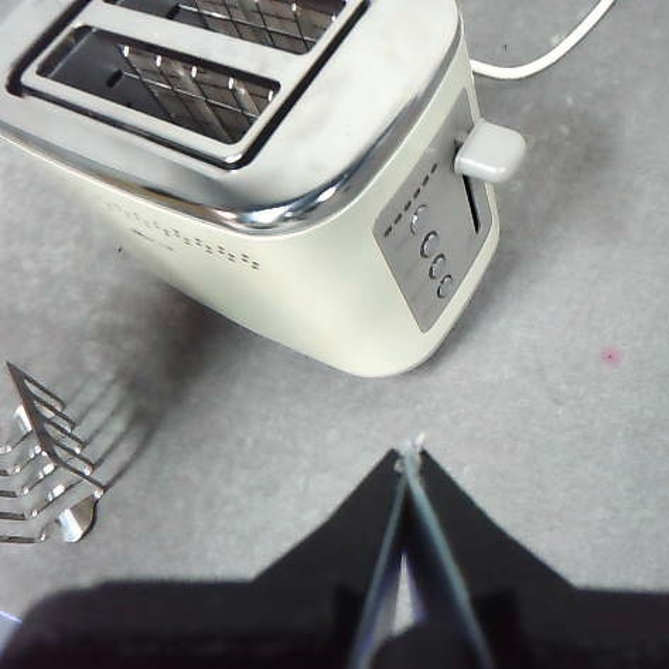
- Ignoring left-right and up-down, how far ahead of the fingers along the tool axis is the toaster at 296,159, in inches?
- About 5.8 inches
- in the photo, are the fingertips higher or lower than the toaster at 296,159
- Lower
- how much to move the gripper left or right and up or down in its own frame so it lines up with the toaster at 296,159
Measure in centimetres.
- Left 4.8 centimetres / up 4.7 centimetres
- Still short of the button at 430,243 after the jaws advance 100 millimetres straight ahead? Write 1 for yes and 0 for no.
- 1
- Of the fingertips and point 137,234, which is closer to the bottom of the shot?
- The fingertips
